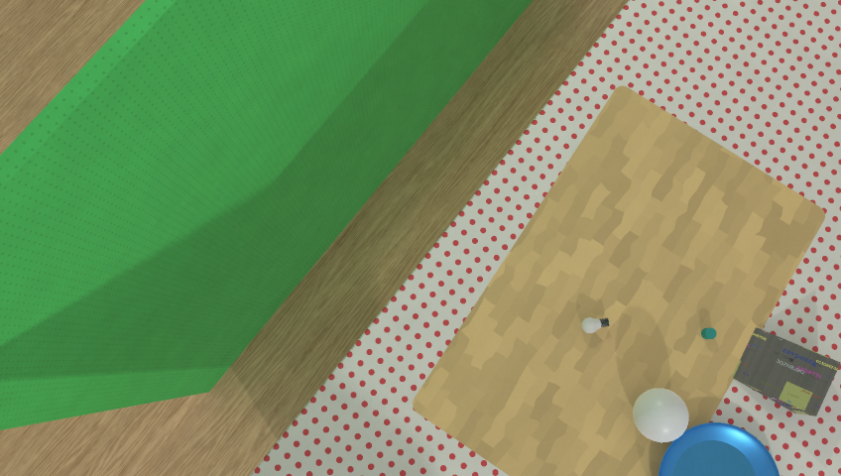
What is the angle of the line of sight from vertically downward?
about 10 degrees

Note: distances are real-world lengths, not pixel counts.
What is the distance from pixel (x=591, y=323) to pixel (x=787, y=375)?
about 259mm

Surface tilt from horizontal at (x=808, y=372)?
about 27 degrees

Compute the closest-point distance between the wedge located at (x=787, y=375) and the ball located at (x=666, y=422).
about 90mm

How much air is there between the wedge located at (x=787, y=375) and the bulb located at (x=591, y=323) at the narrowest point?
about 176mm

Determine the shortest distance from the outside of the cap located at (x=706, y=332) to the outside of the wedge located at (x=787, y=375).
about 46mm

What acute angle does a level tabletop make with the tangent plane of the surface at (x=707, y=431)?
about 28 degrees

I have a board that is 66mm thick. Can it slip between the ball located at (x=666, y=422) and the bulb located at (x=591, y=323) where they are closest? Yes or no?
yes

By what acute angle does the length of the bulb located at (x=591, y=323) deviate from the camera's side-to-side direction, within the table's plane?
about 11 degrees

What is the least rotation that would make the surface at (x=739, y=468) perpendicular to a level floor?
about 90 degrees

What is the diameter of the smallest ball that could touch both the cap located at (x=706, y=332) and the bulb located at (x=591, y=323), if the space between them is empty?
about 127mm

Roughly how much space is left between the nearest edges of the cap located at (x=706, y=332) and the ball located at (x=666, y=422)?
about 92mm

